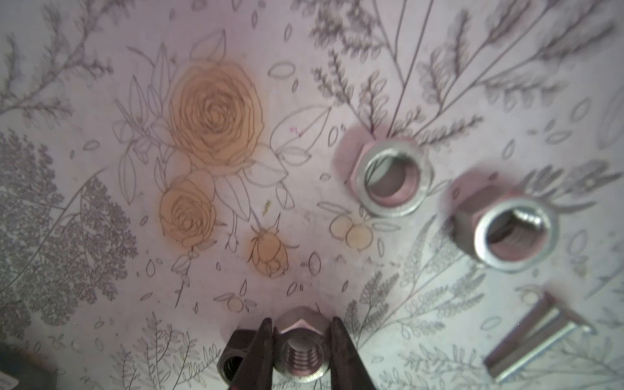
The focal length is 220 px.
From where this photo was taken, how far away is the thin silver screw near 537,337 (centimeters)? It's roughly 8 centimetres from the lens.
Let me know the depth of the silver nut near 302,350. In centimeters, please. Approximately 8 centimetres.
Distance of pixel 273,317 from the lens (centimeters)? The depth is 9 centimetres.
For this image, determine the depth of pixel 563,275. In centimeters, please. The camera is 7 centimetres from pixel 563,275.
